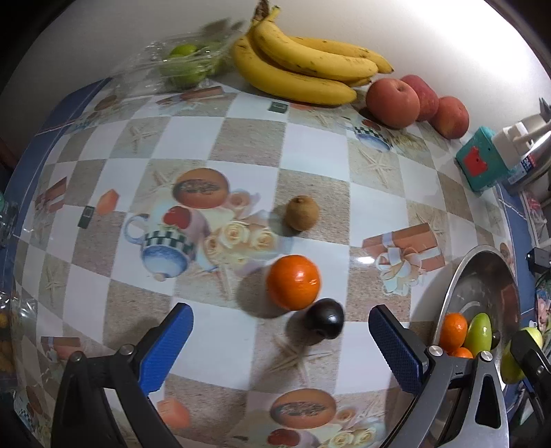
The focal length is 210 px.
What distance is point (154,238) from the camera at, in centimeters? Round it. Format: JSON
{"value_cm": 15}
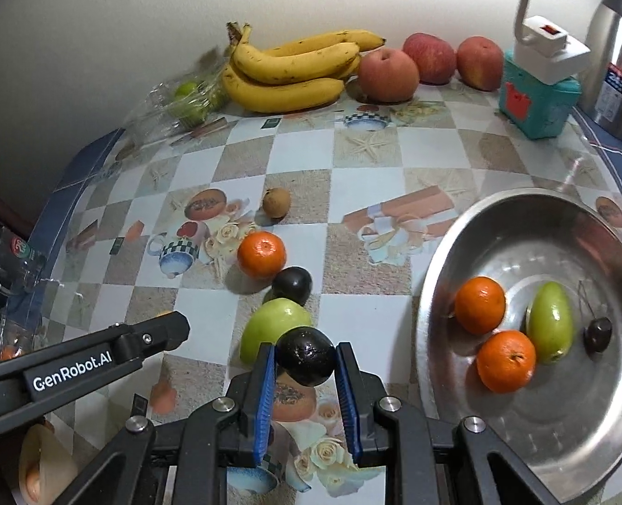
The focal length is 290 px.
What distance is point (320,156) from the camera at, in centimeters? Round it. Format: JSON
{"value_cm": 27}
